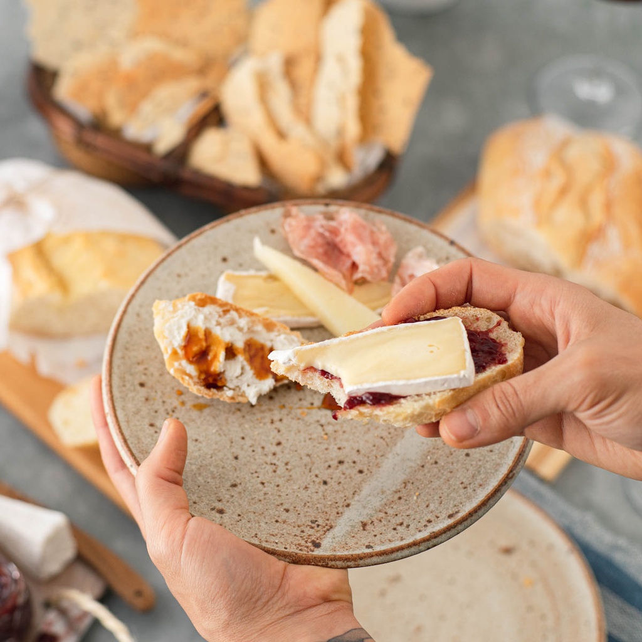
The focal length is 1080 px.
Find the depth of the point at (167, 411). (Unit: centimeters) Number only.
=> 52.9
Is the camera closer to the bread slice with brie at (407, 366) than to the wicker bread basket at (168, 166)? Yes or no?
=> yes
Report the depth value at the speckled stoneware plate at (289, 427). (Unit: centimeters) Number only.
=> 53.2
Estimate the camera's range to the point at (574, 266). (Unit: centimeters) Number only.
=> 78.7
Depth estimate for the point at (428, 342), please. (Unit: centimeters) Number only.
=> 46.9
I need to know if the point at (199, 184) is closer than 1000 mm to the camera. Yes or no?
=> yes
